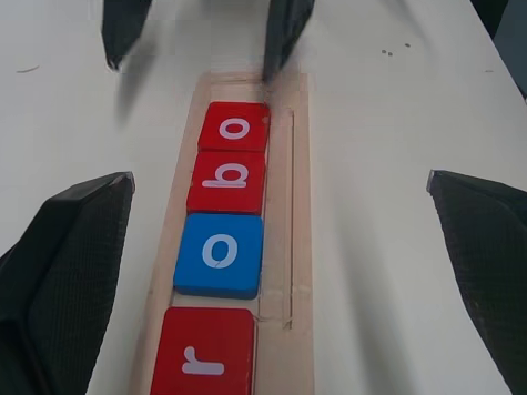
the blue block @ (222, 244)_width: 1.2 in.
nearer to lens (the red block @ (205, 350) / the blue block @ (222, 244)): The red block.
